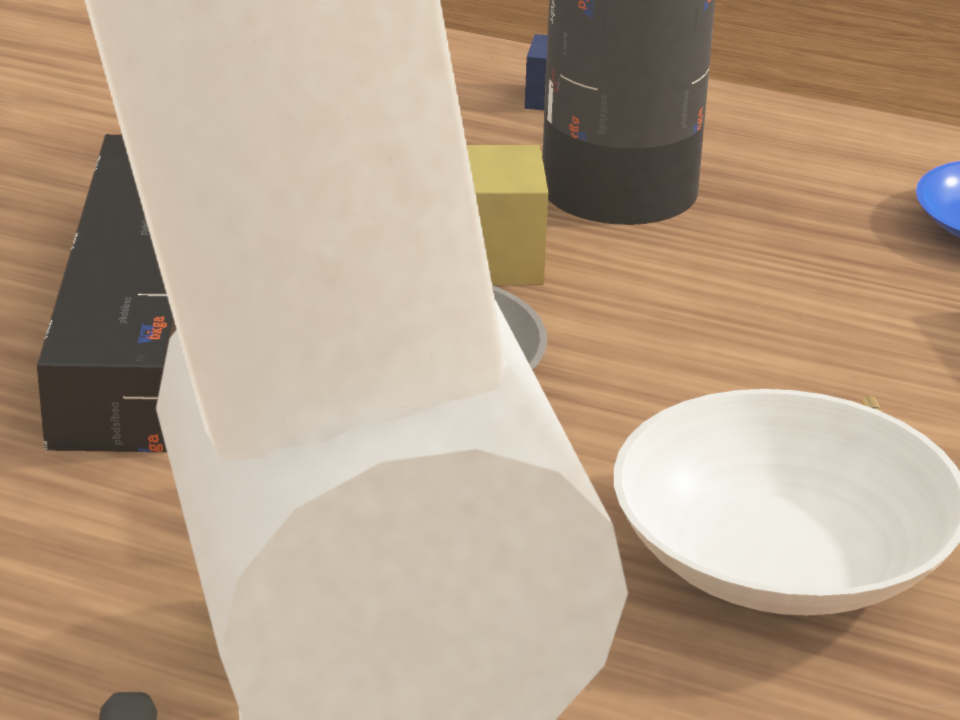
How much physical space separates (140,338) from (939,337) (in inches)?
13.60

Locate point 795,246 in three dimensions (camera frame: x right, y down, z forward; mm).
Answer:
(146, -53, 1045)

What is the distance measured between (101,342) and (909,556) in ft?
1.048

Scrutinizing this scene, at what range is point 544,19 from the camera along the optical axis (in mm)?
3425

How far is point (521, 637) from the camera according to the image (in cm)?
56.3

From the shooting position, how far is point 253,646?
0.543 meters

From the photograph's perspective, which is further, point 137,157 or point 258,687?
point 258,687

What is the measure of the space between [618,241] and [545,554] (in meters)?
0.506

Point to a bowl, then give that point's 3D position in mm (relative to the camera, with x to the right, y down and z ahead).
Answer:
(789,499), at (119, 54, 867)

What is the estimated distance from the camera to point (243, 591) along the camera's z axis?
0.533 metres

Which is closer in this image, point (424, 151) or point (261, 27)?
point (261, 27)

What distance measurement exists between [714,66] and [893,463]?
248.8 centimetres

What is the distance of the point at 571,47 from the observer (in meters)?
1.024

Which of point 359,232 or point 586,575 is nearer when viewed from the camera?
point 359,232

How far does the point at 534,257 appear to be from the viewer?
100.1 centimetres

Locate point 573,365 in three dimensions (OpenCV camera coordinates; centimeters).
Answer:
(3.9, 0.2, 95.2)

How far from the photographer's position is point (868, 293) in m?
1.010

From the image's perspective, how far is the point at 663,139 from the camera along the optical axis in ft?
3.408
